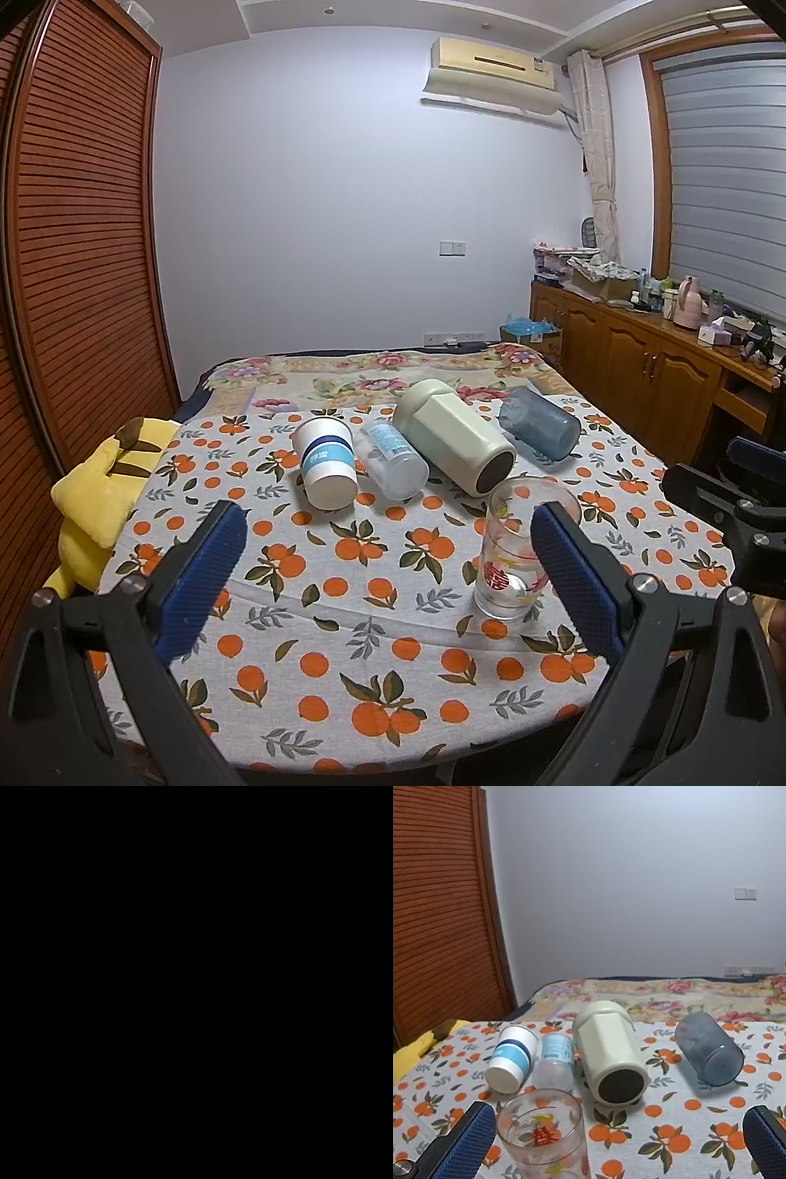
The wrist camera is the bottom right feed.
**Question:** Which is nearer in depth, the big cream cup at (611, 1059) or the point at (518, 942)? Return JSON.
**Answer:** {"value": "big cream cup at (611, 1059)"}

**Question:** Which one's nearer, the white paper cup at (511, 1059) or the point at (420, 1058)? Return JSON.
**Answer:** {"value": "white paper cup at (511, 1059)"}

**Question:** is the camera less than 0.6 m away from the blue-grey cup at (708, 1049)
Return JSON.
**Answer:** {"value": true}

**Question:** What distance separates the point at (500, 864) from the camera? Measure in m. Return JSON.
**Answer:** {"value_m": 2.34}

